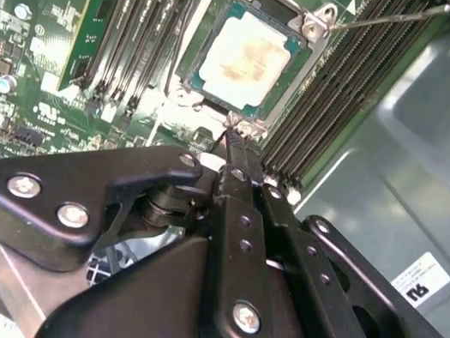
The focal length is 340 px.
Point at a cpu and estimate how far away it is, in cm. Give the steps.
Pixel: (251, 60)
Opposite edges: (222, 99), (267, 24)
Span in the image = √((267 − 222)² + (99 − 24)²) = 87 px
Real span ≈ 4.9 cm
Depth = focal length × real span ÷ span in the image = 340 × 4.9 ÷ 87 = 19.1 cm
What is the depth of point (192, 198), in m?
0.111
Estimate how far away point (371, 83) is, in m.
0.209
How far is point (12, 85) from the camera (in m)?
0.203
